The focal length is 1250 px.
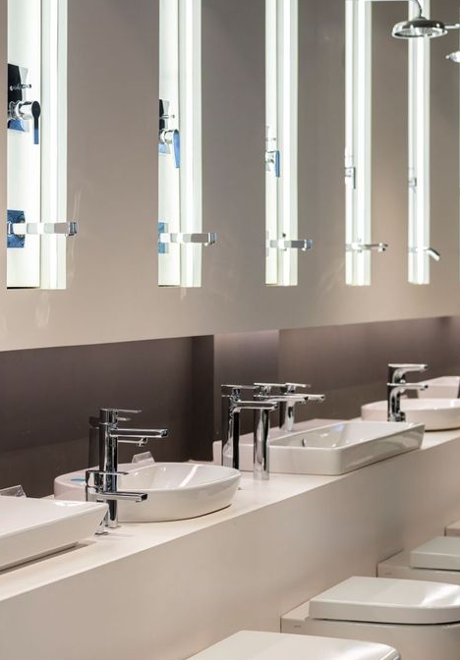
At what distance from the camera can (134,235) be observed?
2932 mm

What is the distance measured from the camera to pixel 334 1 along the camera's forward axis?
13.0 feet

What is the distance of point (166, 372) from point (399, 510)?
0.79m

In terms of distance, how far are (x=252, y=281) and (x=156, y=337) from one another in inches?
21.1

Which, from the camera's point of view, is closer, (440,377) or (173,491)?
(173,491)

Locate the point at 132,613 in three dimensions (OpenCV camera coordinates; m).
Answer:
(-0.18, 0.53, 2.31)

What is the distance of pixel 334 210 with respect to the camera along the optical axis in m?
4.01

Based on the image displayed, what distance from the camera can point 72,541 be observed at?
2277mm

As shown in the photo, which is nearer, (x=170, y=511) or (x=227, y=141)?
(x=170, y=511)

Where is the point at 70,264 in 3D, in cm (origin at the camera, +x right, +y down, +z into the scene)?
(-34, -14, 269)

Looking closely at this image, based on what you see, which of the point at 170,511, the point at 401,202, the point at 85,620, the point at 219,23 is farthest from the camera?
the point at 401,202

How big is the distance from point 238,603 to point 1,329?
78cm

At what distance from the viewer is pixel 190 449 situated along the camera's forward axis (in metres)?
3.49

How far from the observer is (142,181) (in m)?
2.96

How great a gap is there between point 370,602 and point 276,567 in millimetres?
226

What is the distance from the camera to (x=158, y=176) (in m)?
3.05

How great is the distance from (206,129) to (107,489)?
110 centimetres

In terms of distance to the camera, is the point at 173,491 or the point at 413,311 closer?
the point at 173,491

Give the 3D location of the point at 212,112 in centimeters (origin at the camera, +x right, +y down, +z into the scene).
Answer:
(-4, -56, 325)

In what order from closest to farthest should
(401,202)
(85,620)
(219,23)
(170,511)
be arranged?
(85,620)
(170,511)
(219,23)
(401,202)

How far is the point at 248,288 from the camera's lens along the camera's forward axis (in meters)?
3.47

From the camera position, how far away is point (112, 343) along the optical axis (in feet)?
10.1

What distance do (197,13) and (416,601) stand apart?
5.05ft
